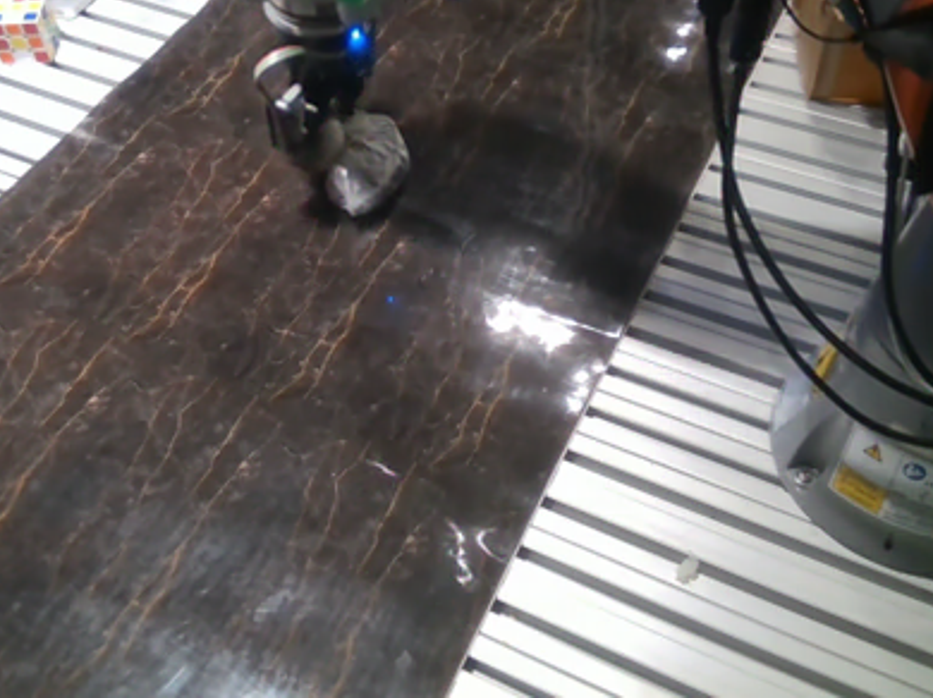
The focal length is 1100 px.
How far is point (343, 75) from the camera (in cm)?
98.5
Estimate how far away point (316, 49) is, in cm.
91.1
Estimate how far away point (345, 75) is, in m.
0.980
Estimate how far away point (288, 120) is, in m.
0.938
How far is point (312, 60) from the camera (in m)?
0.922
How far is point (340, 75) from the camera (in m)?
0.988
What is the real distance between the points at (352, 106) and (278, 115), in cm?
12.3
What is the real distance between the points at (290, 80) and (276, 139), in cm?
5.7
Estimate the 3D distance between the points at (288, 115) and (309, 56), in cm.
5.4
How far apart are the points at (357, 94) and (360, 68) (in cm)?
2.5
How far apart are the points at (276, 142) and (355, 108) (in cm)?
10.7
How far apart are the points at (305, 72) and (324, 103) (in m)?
0.044
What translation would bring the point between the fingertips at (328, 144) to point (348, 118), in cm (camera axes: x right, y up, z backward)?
1.7, 2.7, -1.6
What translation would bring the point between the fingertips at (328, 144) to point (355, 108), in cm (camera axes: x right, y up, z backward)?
2.5, 3.4, 0.1
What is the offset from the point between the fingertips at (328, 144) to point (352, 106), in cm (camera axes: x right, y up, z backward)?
2.3, 3.6, 0.2
